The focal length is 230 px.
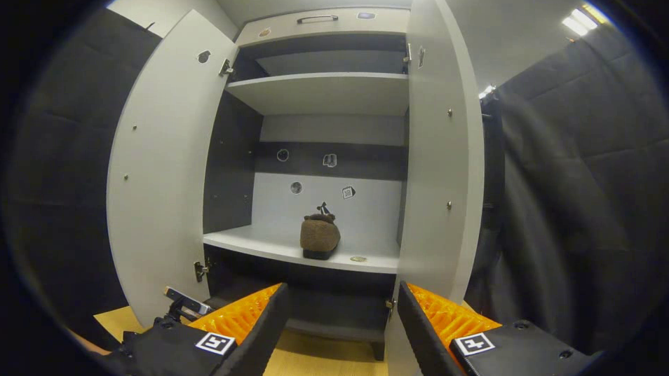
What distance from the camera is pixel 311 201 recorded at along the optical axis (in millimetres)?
723

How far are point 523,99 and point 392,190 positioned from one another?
959 mm

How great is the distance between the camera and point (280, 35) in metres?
0.463

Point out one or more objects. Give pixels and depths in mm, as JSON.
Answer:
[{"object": "shoe cabinet", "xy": [316, 94], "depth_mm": 564}]

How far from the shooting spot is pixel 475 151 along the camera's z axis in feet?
0.483

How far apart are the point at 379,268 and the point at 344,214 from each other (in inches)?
12.15

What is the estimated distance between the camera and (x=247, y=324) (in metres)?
0.086

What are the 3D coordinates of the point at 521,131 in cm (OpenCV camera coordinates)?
(92.5, -33.4, 80.2)

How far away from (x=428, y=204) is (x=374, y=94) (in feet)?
1.350

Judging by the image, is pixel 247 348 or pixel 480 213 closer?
pixel 247 348

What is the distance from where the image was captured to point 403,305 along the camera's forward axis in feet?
0.416

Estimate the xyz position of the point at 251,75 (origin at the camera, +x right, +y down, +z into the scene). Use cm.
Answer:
(-26.6, -40.3, 59.4)

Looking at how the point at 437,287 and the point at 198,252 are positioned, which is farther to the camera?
the point at 198,252

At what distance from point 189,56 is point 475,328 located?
61.9cm

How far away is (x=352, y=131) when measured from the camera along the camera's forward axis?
71.3 centimetres

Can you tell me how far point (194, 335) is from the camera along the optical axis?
0.061 m

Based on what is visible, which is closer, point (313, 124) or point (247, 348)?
point (247, 348)

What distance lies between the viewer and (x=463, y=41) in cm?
14.9
